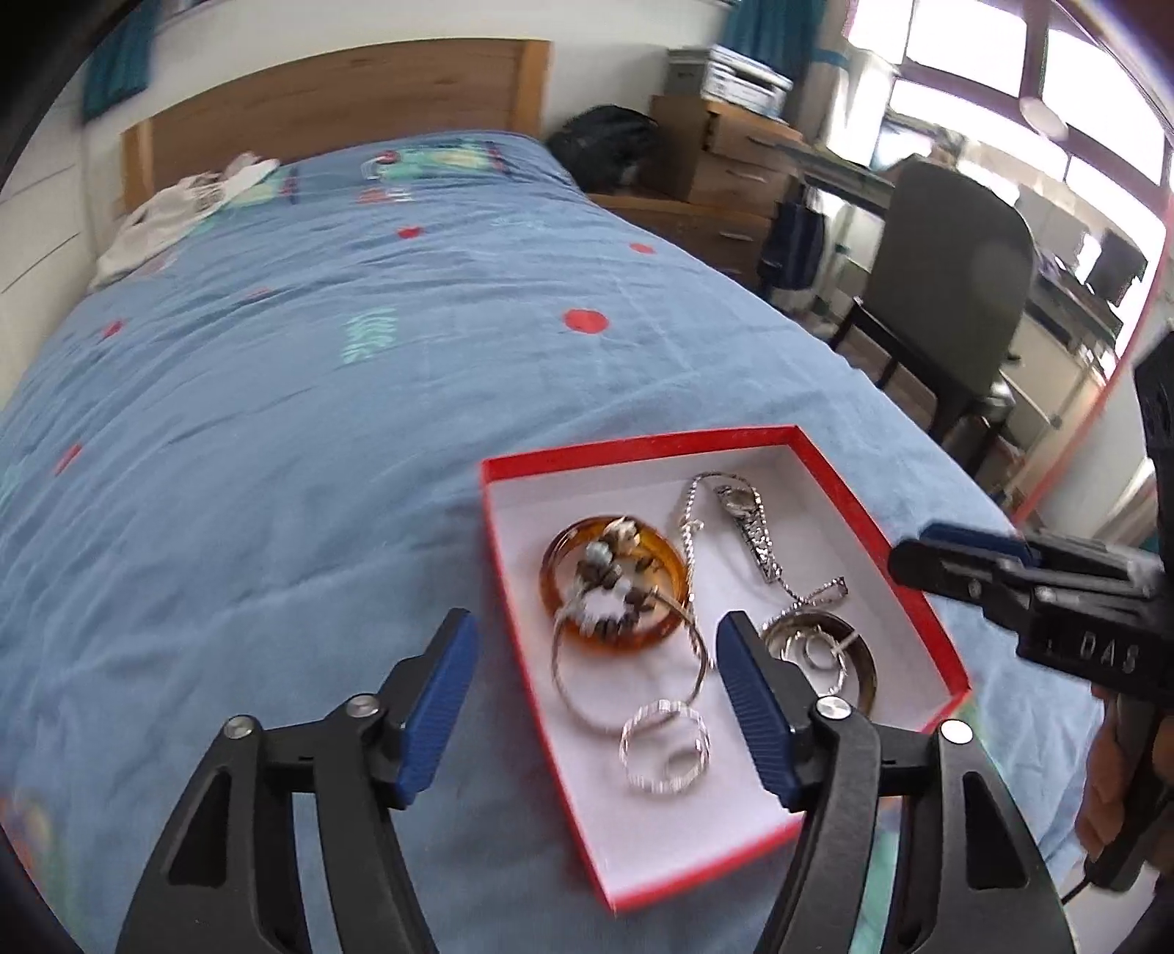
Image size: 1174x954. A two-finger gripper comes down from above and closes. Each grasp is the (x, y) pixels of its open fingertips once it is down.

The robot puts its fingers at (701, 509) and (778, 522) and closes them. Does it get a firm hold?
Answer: Yes

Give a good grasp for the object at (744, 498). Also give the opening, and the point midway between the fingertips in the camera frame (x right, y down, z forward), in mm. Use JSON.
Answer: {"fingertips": [[694, 511], [784, 518]], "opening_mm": 61, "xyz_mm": [86, 9, 261]}

